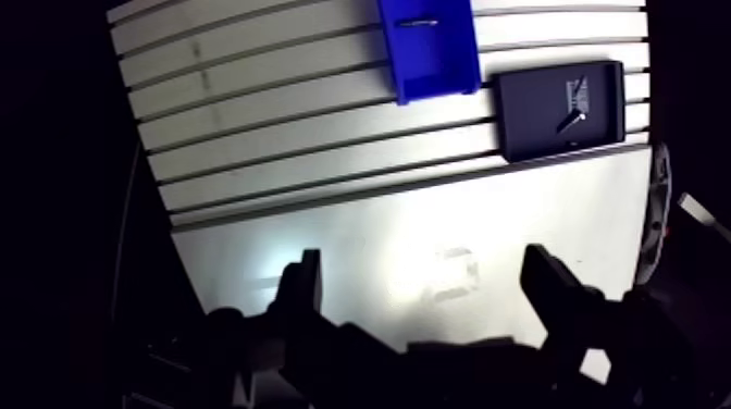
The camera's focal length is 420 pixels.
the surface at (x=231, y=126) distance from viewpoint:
552 mm
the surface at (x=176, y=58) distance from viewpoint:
508 mm
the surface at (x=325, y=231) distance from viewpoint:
609 mm
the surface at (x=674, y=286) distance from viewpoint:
1926 mm
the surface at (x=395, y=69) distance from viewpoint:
456 mm
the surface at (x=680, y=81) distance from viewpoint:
1437 mm
